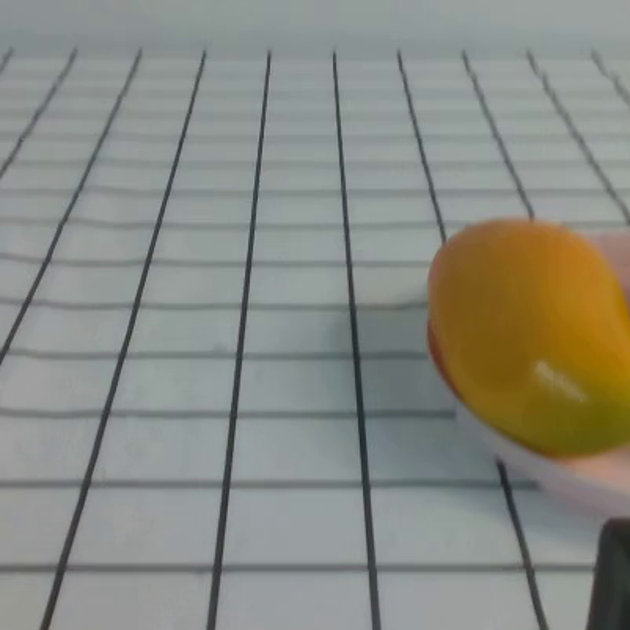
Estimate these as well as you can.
the mango at x=539, y=346 width estimate	64 mm
